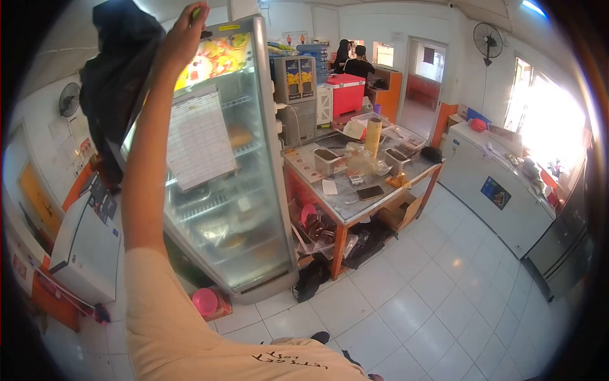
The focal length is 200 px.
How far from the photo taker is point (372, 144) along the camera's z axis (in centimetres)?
117.1

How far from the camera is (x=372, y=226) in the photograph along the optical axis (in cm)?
164.2

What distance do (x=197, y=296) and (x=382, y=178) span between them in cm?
155.7

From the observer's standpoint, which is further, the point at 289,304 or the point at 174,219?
the point at 289,304

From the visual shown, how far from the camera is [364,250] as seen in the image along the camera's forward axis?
152.6cm

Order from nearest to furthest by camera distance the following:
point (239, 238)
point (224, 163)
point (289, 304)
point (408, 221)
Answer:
point (224, 163) → point (239, 238) → point (289, 304) → point (408, 221)

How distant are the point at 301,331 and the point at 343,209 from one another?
3.128 ft

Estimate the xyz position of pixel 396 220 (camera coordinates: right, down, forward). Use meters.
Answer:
(0.910, 0.269, 1.686)

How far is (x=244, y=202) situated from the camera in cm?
81.4

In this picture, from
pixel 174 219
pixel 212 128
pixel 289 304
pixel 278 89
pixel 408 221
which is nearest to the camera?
pixel 212 128

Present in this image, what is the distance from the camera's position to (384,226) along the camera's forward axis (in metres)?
1.654

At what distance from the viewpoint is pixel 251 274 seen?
1173 millimetres

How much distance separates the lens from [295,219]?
1.675 meters

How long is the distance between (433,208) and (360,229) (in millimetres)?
977

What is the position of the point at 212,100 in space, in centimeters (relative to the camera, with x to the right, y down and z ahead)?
(-24.8, -25.4, 46.2)

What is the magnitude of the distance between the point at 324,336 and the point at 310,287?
409mm

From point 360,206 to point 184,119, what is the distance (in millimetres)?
907

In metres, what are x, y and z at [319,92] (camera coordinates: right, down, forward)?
(0.164, -0.863, 1.529)

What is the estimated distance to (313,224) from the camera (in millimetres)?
1696

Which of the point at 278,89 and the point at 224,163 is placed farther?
the point at 278,89

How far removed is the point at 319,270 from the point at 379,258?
0.528 m

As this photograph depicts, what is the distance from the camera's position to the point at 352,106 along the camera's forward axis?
1.883 meters

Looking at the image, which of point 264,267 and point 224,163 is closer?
point 224,163
